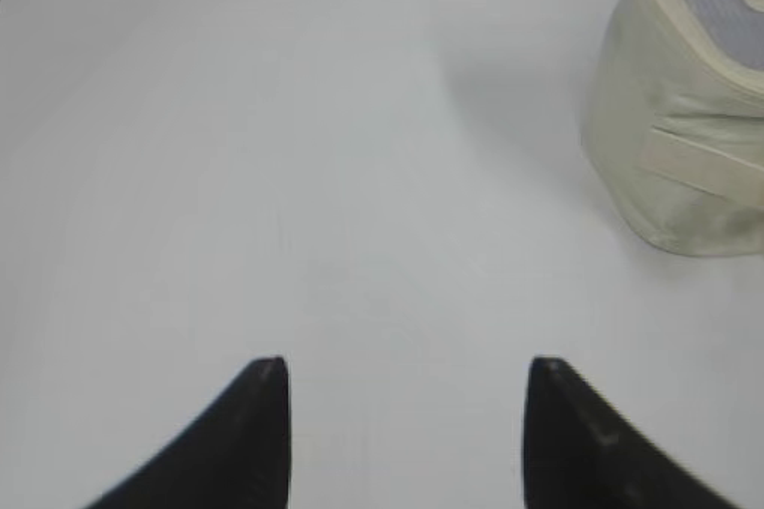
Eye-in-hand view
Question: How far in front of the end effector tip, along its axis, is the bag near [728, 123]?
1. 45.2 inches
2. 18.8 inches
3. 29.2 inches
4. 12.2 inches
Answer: 4. 12.2 inches

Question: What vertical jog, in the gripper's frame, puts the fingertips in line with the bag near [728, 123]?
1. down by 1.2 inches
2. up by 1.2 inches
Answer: 1. down by 1.2 inches

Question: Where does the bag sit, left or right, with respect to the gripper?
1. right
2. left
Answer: 1. right

